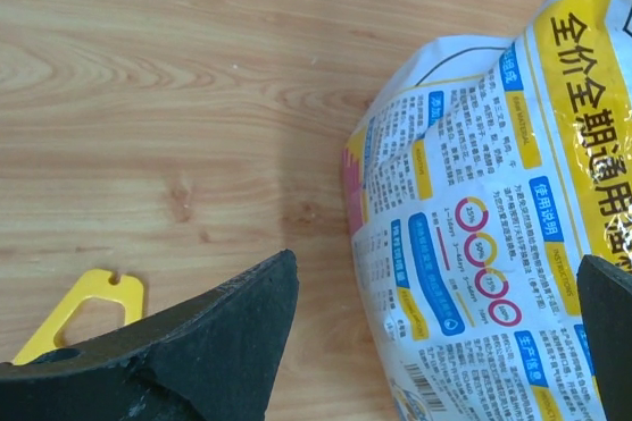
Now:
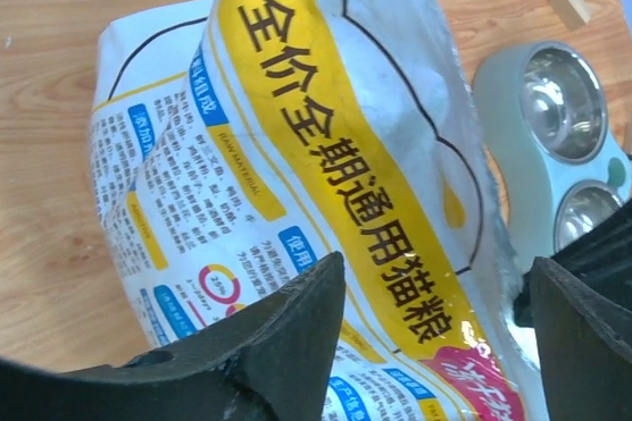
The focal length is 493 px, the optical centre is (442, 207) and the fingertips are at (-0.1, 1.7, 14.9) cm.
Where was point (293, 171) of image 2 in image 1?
[559, 132]
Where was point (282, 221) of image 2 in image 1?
[536, 170]
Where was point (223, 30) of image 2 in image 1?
[536, 30]
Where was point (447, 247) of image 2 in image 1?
out of view
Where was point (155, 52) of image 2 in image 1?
[461, 61]
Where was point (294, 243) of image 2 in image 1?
[540, 190]
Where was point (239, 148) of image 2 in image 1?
[525, 108]
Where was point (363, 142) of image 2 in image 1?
[619, 115]
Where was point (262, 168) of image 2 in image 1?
[536, 125]
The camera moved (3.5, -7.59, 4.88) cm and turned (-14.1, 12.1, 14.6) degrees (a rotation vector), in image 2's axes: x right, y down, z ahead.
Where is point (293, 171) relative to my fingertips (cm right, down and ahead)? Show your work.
Match in image 1: (559, 132)
Lens distortion: small
Without the rotation = (559, 132) rotated by (14.1, -12.1, -14.6) degrees = (418, -11)
Shift in y = -11 - 171 = -182 px
Pixels from centre = -11 - 207 = -218 px
Depth = (focal length * move down - pixels from centre * move ahead) / shift = (493 * (-7.59) - (-218) * 4.88) / (-182) = (-3741.87 - (-1063.84)) / (-182) = -2678.03 / (-182) = 14.7 cm
Right of the camera = (x - centre x) * depth / focal length = (293 - 442) * 14.7 / 493 = -4.4 cm
Down from the camera = (y - centre y) * depth / focal length = (171 - 207) * 14.7 / 493 = -1.1 cm
Offset = (right, down, depth) - fingertips = (-4.4, -1.1, 14.7) - (-0.1, 1.7, 14.9) = (-4.3, -2.8, -0.2) cm
If I closed now, would that point be between the fingertips? no
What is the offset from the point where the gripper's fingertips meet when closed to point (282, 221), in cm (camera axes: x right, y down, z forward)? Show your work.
Match in image 1: (536, 170)
Lens distortion: small
Without the rotation = (536, 170) rotated by (14.1, -12.1, -14.6) degrees = (405, 35)
Shift in y = 35 - 221 = -186 px
Pixels from centre = 35 - 207 = -172 px
Depth = (focal length * move down - pixels from centre * move ahead) / shift = (493 * (-7.59) - (-172) * 4.88) / (-186) = (-3741.87 - (-839.36)) / (-186) = -2902.51 / (-186) = 15.6 cm
Right of the camera = (x - centre x) * depth / focal length = (282 - 442) * 15.6 / 493 = -5.1 cm
Down from the camera = (y - centre y) * depth / focal length = (221 - 207) * 15.6 / 493 = 0.4 cm
Offset = (right, down, depth) - fingertips = (-5.1, 0.4, 15.6) - (-0.1, 1.7, 14.9) = (-5.0, -1.3, 0.7) cm
If I closed now, would that point be between the fingertips? maybe
